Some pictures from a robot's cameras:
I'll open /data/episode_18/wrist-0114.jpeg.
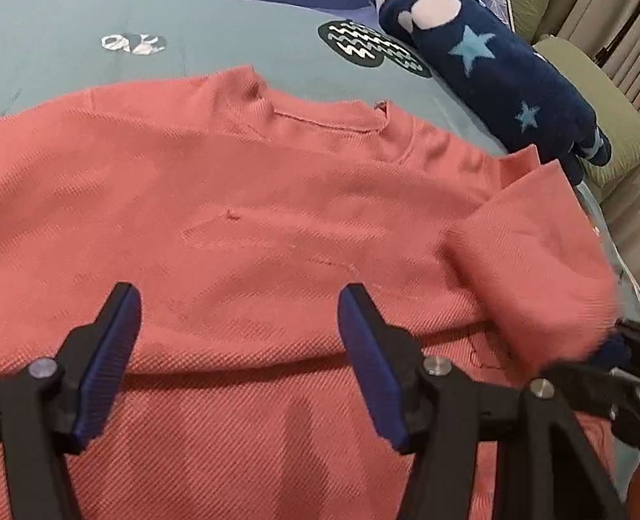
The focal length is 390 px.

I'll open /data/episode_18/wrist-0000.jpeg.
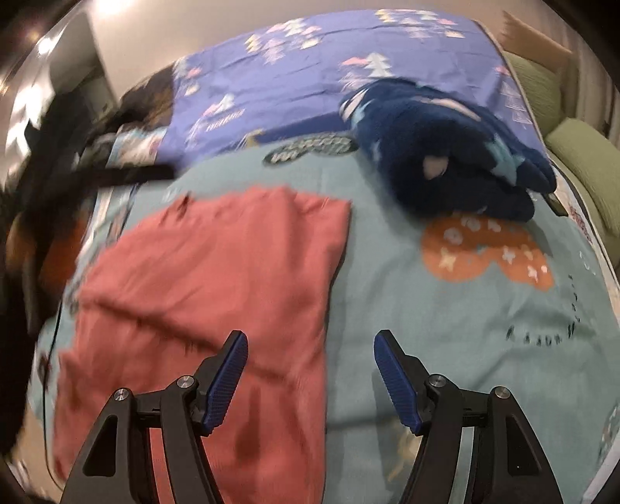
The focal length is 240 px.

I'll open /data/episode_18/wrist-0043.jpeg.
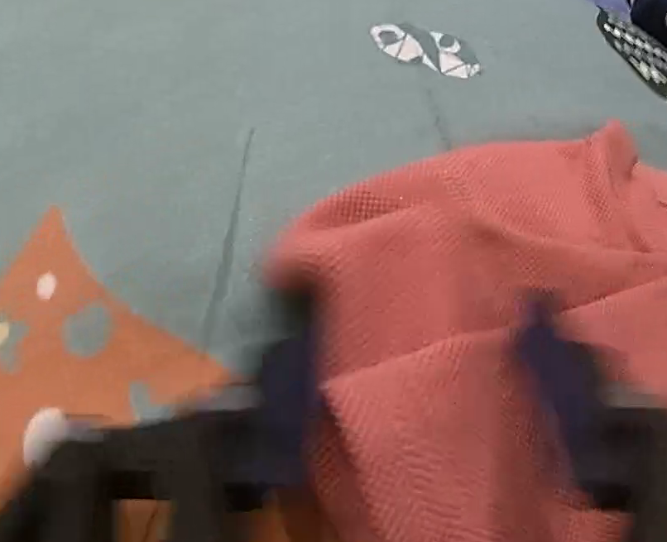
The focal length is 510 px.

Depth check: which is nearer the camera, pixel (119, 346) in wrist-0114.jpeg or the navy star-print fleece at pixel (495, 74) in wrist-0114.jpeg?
Pixel (119, 346) in wrist-0114.jpeg

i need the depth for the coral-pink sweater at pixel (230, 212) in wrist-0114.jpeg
~176 millimeters

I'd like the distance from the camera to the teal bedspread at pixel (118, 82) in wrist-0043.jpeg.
~154 millimeters

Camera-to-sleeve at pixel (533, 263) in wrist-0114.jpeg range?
~195 millimeters

